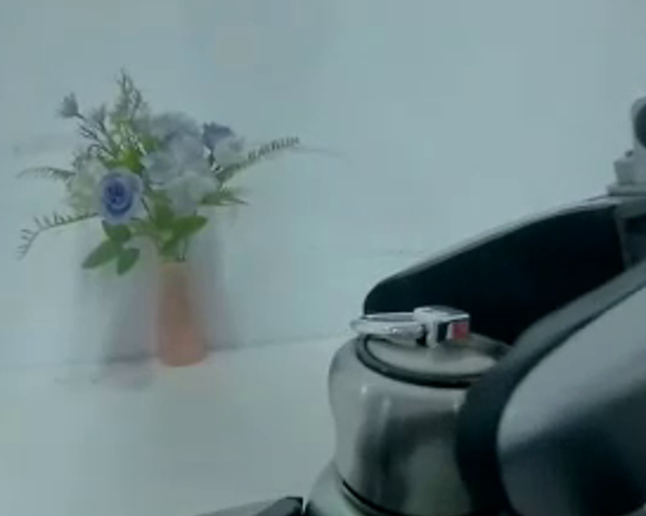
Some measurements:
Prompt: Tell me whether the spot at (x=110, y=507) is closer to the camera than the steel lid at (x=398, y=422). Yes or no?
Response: No.

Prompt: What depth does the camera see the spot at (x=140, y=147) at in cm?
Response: The camera sees the spot at (x=140, y=147) at a depth of 36.0 centimetres.

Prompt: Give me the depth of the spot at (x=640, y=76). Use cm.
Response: The camera sees the spot at (x=640, y=76) at a depth of 86.9 centimetres.

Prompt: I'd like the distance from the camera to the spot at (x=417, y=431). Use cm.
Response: From the viewpoint of this photo, the spot at (x=417, y=431) is 6.8 centimetres away.

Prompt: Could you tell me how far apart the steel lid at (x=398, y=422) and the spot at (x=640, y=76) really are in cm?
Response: Between the steel lid at (x=398, y=422) and the spot at (x=640, y=76), the distance is 145.5 centimetres.

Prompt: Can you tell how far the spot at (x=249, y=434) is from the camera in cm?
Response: The range from the camera to the spot at (x=249, y=434) is 28.5 centimetres.

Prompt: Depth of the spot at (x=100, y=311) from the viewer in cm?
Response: The picture puts the spot at (x=100, y=311) at a depth of 44.2 centimetres.

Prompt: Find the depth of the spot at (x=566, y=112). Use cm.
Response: In camera coordinates, the spot at (x=566, y=112) has a depth of 72.4 centimetres.

